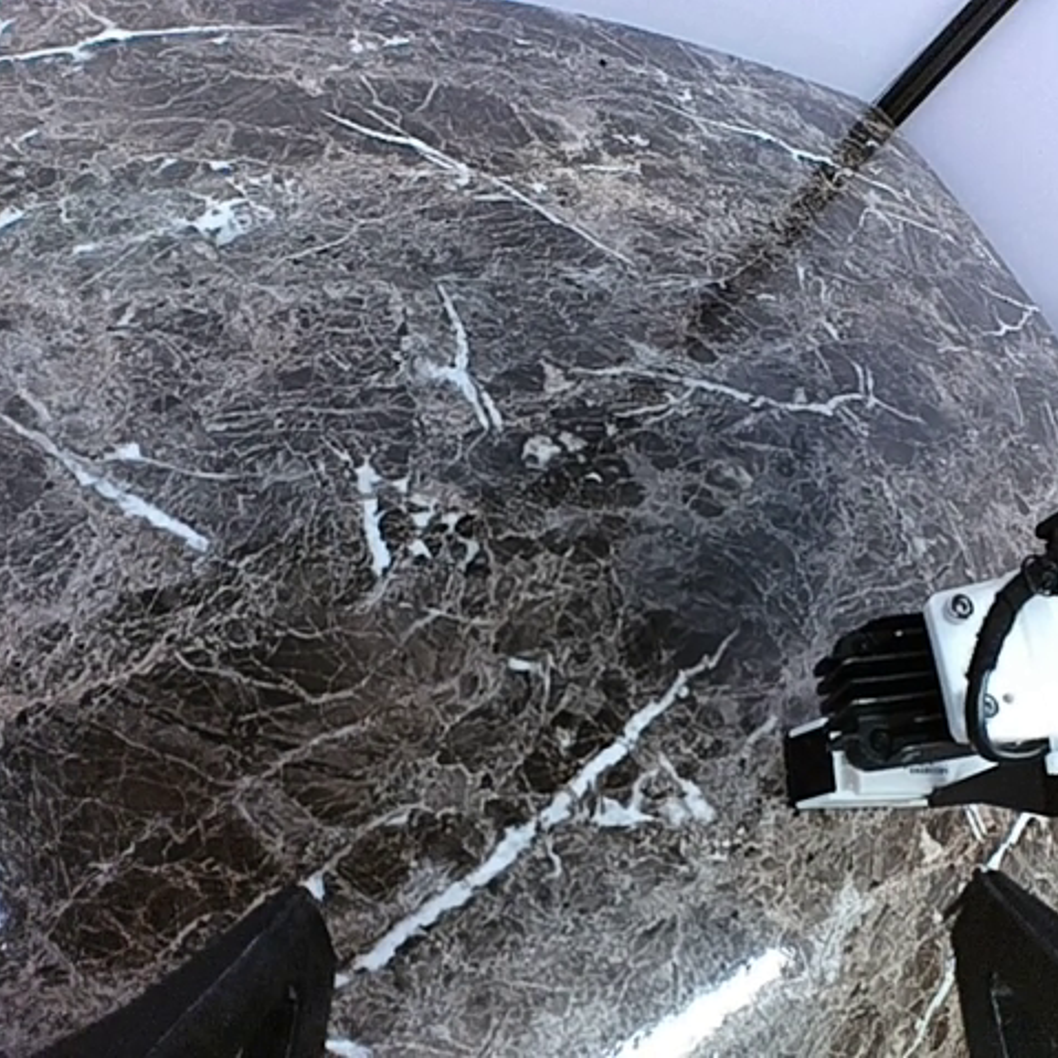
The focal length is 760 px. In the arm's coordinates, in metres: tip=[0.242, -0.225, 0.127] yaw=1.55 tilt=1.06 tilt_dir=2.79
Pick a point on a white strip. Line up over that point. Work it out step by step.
White strip: pixel (522, 836)
Spot straight below the gripper: (428, 934)
Offset right in the image ≈ 0.026 m
Offset up in the image ≈ 0.031 m
Image right, in the arm's axes = (cos(yaw), sin(yaw)) = (cos(1.55), sin(1.55)) = (0.021, 1.000)
Image up, in the arm's axes = (-sin(yaw), cos(yaw)) = (-1.000, 0.021)
Move = offset right · image right + offset up · image up = 0.026 · (0.021, 1.000) + 0.031 · (-1.000, 0.021) = (-0.030, 0.027) m
Target = tip + move = (0.242, -0.225) + (-0.030, 0.027) = (0.212, -0.198) m
Length of the move = √((-0.030)² + 0.027²) = 0.040 m
Already lined up (within 0.02 m)? 0.040 ≥ 0.02, so no
